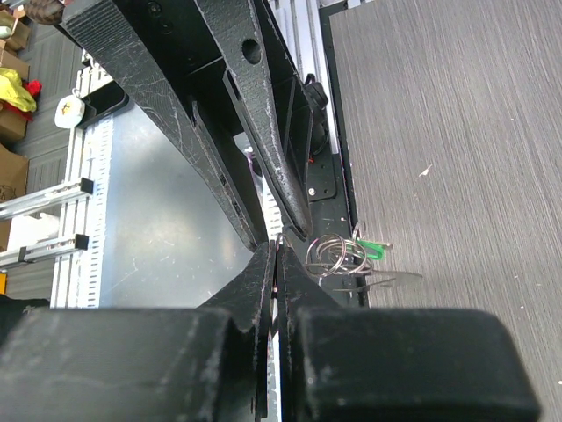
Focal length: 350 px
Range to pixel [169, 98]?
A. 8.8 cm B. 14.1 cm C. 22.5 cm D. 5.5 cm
B.
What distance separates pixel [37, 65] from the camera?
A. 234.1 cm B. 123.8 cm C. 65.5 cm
A.
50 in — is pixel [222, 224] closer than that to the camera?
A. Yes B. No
A.
